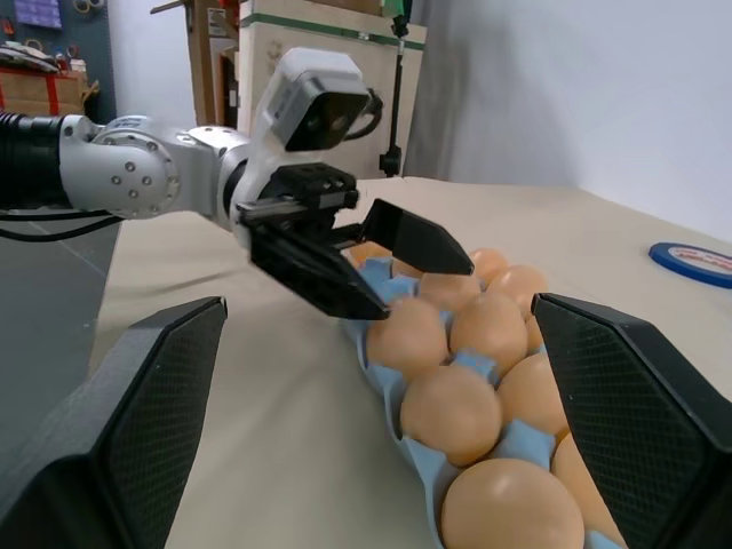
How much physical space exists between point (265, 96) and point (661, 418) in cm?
21.8

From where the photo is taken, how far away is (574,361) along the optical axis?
8.7cm

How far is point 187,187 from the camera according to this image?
0.914 feet

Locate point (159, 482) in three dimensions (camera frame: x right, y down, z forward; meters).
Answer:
(-0.030, 0.032, 0.068)

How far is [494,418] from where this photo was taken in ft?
0.583

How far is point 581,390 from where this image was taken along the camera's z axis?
0.084m

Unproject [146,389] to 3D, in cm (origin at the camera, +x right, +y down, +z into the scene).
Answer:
(-3.1, 1.7, 6.5)

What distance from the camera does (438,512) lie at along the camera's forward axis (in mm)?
157

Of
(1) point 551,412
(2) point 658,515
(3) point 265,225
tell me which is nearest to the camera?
(2) point 658,515

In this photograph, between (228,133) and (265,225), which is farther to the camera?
(228,133)

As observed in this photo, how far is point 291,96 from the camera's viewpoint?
0.215 meters

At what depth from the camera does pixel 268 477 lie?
0.618ft

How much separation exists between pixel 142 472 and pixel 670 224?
0.804 meters

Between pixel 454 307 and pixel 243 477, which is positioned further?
pixel 454 307

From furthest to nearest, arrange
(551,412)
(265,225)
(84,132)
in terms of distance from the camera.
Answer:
(84,132) > (265,225) > (551,412)

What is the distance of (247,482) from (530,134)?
37.87 inches

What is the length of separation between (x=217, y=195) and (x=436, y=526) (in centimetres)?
21.6

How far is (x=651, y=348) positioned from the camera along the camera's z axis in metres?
0.070

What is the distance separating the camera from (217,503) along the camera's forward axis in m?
0.175

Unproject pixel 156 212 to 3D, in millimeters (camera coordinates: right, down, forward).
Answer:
(-125, -39, 276)

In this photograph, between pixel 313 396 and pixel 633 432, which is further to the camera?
pixel 313 396

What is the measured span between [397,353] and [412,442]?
0.162ft

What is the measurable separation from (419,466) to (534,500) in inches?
1.62
